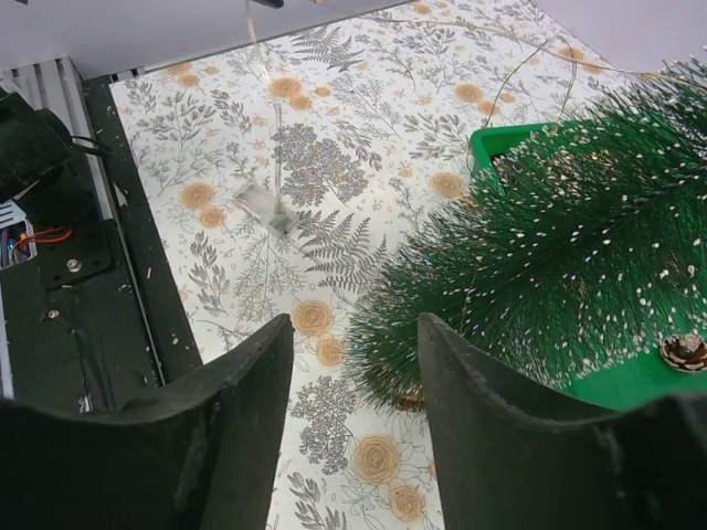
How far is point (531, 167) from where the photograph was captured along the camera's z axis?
161 mm

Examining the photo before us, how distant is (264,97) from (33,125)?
297mm

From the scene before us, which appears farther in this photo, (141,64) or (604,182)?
(141,64)

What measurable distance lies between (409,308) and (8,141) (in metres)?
0.387

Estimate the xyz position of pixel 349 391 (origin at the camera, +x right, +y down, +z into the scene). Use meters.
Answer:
(-0.008, 0.113, 0.403)

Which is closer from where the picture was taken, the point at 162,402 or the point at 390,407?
the point at 162,402

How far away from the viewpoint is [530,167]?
0.531 ft

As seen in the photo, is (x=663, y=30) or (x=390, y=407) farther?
(x=663, y=30)

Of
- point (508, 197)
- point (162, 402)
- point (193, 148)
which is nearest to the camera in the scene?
point (162, 402)

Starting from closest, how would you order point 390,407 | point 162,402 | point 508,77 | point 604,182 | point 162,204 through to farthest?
point 162,402, point 604,182, point 390,407, point 162,204, point 508,77

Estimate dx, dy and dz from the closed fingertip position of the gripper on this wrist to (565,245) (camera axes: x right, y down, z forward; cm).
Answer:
(7.7, -2.8, 0.7)

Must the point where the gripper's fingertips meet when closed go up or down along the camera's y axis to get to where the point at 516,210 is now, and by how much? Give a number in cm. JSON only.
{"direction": "up", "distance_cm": 4.2}

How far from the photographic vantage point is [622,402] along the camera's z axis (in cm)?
39.9

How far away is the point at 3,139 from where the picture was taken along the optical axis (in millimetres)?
371

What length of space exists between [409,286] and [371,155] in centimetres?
36.8

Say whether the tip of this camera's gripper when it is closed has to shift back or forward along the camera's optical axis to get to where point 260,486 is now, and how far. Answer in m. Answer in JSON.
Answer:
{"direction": "back", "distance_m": 0.051}

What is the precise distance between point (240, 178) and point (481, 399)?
503mm

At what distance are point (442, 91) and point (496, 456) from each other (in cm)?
63.6

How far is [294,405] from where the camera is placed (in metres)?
0.396

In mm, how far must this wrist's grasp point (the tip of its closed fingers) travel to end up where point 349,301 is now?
301

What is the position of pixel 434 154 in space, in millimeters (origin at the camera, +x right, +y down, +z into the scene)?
(99, -150, 560)

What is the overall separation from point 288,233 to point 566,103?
0.446m

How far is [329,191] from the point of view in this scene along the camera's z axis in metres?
0.524

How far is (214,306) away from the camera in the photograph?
0.444m

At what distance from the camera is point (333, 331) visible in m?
0.433

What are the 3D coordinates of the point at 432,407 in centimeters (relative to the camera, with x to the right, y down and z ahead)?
(2.1, 3.9, 12.2)

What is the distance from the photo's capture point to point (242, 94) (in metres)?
0.611
